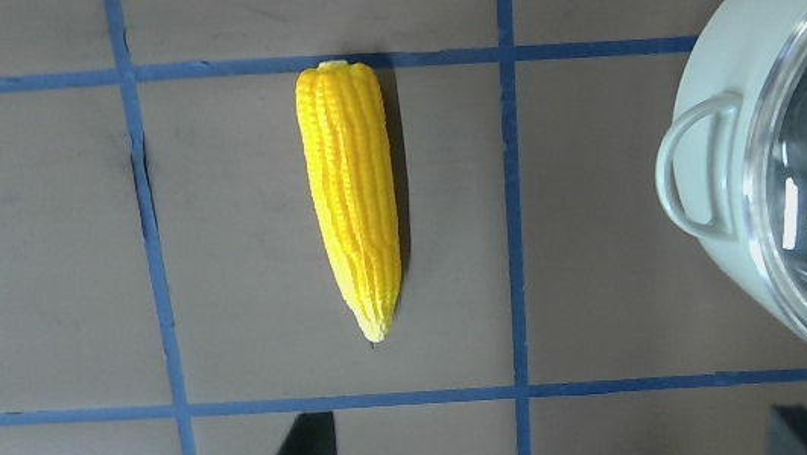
How much distance separates the camera from the corn at x=339, y=95? [cm] Leave out the unit. Answer: 40.3
Which way, and how far, should the hand shift sideways to be centered on the corn at x=339, y=95? [cm] Leave out the unit. Use signs: + is left. Answer: +9.9
